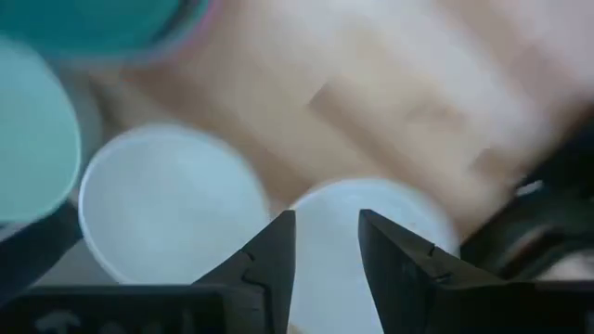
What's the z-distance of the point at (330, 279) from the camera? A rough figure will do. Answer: The point at (330, 279) sits about 290 millimetres away.
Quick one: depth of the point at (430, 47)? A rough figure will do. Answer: That's 257 millimetres.
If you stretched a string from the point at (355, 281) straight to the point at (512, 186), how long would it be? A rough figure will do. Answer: 179 millimetres
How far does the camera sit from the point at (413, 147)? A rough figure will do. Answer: Close to 283 millimetres.
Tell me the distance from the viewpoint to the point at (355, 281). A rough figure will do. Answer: 296 millimetres, roughly.
